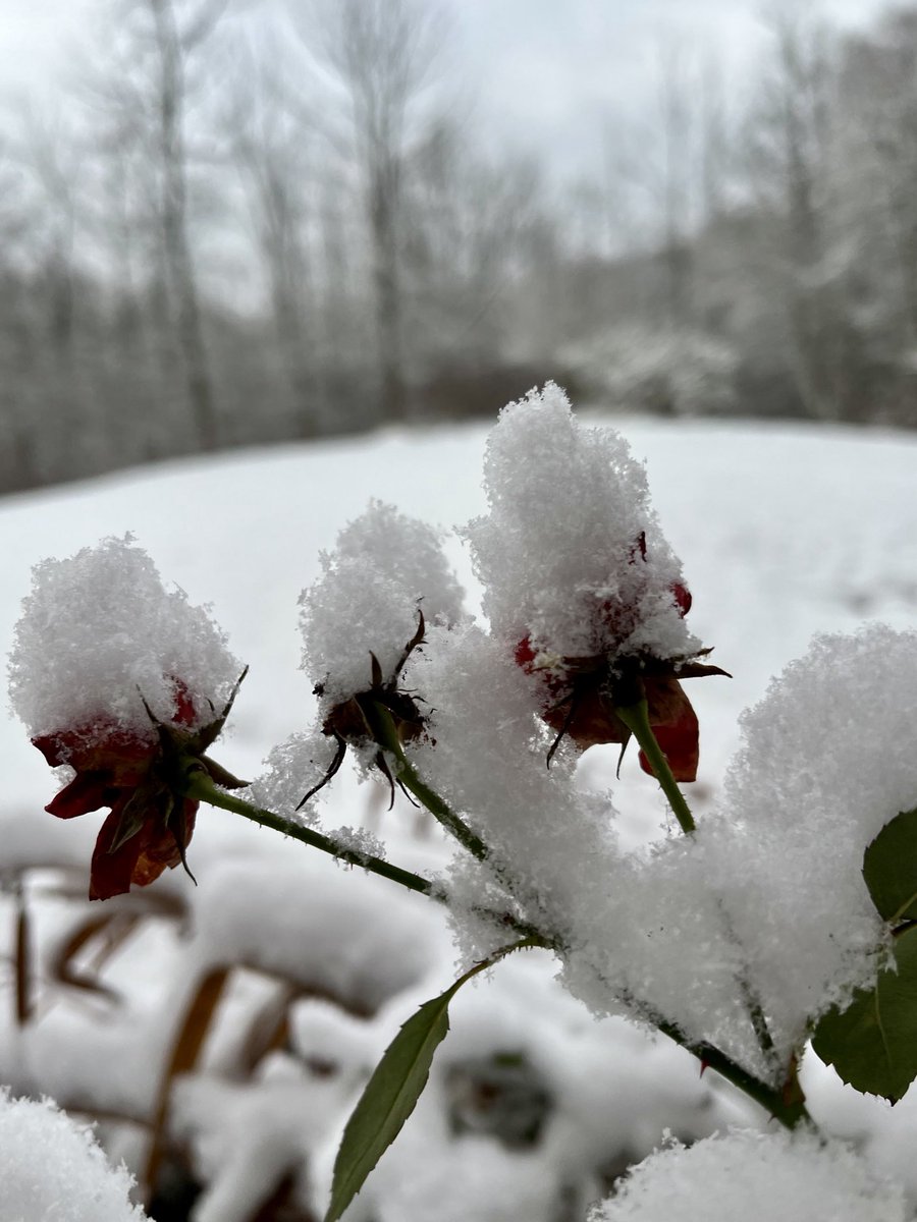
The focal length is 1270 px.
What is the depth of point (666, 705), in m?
0.23
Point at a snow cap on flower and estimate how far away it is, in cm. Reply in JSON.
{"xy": [573, 539], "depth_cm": 22.5}
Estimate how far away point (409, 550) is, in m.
0.26
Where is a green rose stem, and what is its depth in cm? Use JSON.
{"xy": [540, 939], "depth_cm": 23.0}
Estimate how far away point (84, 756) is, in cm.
22.7
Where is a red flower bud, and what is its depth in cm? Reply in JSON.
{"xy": [615, 685], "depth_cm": 22.4}
